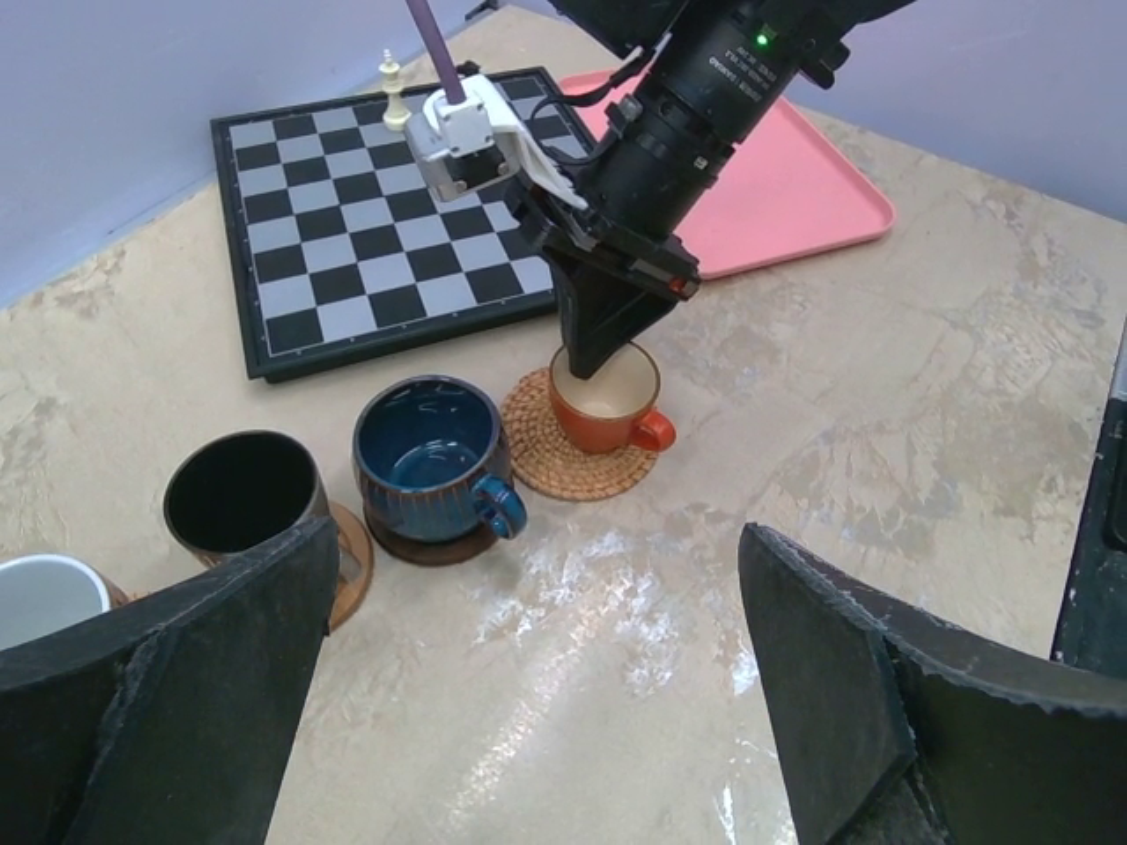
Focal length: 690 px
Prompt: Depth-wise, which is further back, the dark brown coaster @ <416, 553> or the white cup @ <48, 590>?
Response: dark brown coaster

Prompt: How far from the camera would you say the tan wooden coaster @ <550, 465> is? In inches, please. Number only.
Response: 16.9

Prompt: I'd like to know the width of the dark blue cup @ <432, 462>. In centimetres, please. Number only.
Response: 7.9

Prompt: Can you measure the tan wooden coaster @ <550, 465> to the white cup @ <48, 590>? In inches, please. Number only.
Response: 10.1

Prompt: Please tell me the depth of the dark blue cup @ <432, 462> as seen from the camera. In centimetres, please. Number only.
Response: 41.5

